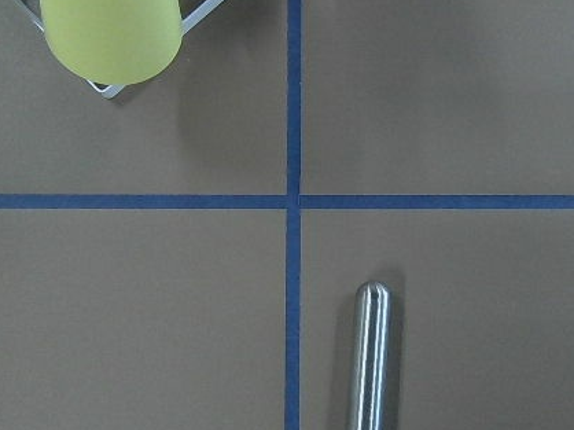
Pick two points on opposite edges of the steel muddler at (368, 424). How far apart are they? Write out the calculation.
Physical span ≈ 2.4 cm
Edge pixels: (348, 423), (385, 426)
Apparent span = √((385 - 348)² + (426 - 423)²) = 37 px
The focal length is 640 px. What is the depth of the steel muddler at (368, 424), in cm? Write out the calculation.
Distance from the camera = focal length · physical span / apparent span = 640 · 2.4 / 37 = 41.5 cm
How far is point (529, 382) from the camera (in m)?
0.43
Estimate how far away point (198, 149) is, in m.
0.44
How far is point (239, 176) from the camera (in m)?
0.44
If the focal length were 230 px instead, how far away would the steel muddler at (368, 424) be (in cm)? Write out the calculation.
Distance from the camera = focal length · physical span / apparent span = 230 · 2.4 / 37 = 14.9 cm
